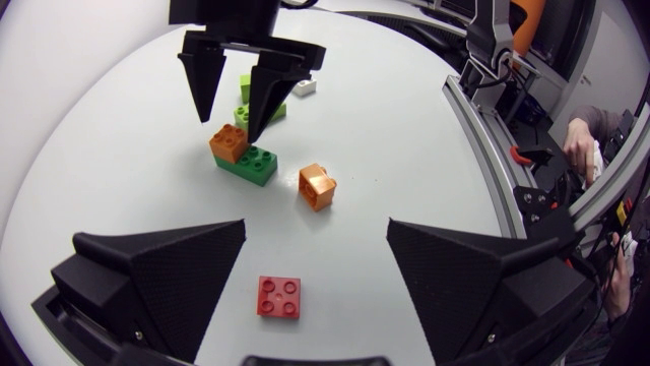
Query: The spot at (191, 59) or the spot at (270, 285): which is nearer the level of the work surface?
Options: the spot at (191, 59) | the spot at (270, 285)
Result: the spot at (270, 285)
